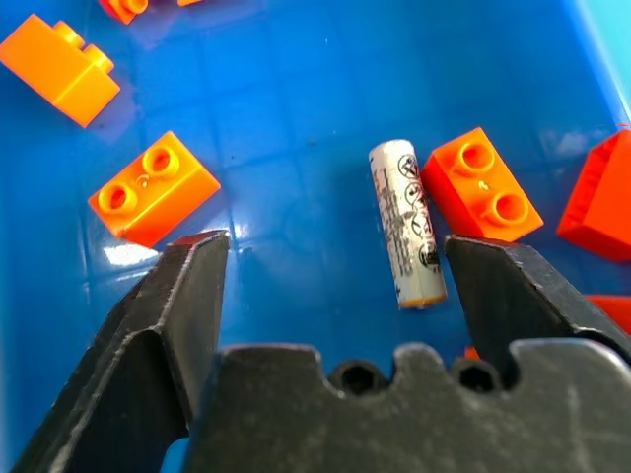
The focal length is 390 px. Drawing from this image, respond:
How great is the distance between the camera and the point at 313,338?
11.1 centimetres

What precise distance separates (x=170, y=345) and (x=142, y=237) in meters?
0.06

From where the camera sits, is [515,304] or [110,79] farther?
[110,79]

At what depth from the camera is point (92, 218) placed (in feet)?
0.42

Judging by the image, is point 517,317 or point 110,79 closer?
point 517,317

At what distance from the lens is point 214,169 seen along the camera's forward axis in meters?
0.13

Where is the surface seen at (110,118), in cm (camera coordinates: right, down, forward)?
(-7.0, -4.1, 13.4)

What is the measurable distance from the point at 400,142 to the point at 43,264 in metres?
0.12

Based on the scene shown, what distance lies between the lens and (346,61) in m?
0.13

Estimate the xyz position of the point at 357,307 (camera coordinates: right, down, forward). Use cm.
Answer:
(1.4, 2.1, 11.3)

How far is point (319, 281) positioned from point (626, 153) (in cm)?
8.9

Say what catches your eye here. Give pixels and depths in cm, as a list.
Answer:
- battery [404,223]: 10.7 cm
- orange brick [482,183]: 10.1 cm

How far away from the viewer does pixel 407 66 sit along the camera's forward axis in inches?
5.16

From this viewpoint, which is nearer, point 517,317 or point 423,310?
point 517,317

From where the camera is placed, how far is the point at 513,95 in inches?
4.87

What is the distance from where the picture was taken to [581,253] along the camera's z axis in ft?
0.36

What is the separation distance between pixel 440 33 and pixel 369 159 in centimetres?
5.3

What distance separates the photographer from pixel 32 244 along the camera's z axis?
125mm
